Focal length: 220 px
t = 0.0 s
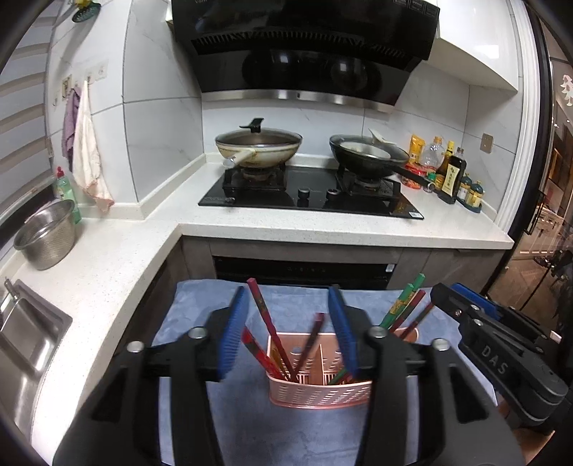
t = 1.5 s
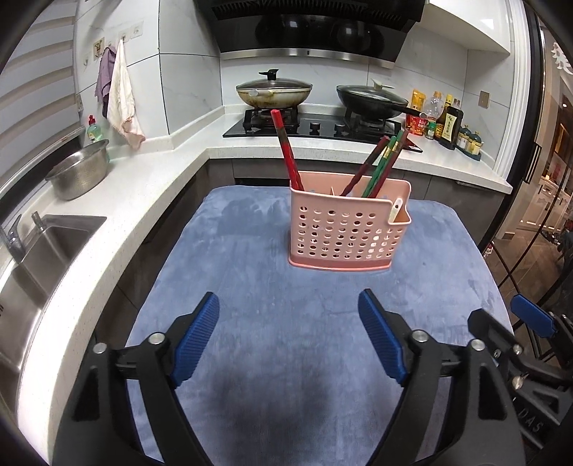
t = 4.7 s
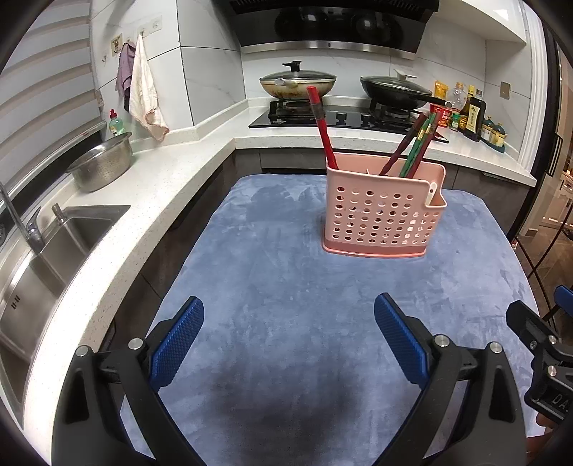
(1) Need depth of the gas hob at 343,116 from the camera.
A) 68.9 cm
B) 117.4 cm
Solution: A) 68.9 cm
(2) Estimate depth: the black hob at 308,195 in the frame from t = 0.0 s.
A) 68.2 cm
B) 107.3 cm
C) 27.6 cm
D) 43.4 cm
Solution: A) 68.2 cm
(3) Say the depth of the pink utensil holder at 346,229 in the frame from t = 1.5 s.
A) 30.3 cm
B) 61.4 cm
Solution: A) 30.3 cm
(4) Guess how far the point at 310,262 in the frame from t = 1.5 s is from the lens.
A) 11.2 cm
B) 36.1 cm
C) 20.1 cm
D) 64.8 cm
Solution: B) 36.1 cm
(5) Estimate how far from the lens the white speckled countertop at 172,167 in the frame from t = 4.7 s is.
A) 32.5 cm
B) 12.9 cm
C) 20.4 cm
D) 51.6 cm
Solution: D) 51.6 cm
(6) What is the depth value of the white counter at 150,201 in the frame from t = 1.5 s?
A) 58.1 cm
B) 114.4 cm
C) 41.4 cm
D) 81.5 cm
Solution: C) 41.4 cm
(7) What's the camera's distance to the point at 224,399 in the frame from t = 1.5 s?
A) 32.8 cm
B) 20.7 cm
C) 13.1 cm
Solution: B) 20.7 cm
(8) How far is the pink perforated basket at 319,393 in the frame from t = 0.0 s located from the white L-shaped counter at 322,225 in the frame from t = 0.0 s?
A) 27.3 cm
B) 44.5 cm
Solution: B) 44.5 cm
